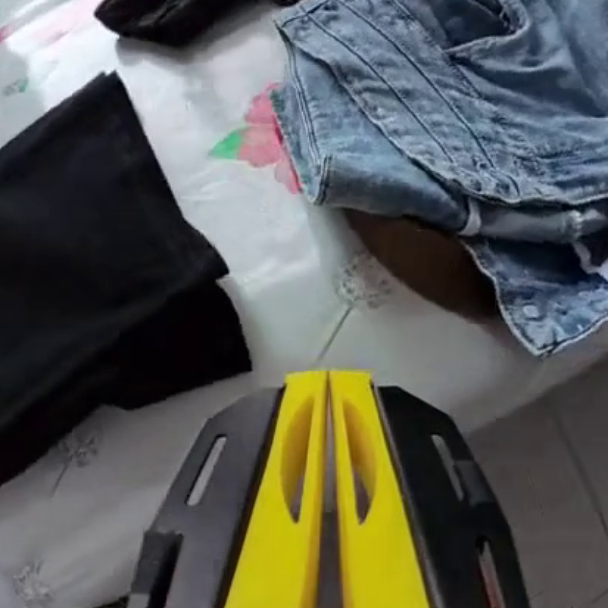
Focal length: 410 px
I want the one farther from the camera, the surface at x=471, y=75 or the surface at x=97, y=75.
The surface at x=97, y=75 is more distant.
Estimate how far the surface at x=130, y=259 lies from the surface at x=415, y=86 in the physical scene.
Roughly 19 cm.
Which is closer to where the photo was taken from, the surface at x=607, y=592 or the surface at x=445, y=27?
That would be the surface at x=445, y=27.
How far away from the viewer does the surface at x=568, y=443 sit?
84 cm or so.
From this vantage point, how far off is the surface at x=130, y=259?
Around 23 cm.
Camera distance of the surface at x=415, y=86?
The surface at x=415, y=86 sits about 22 cm away.
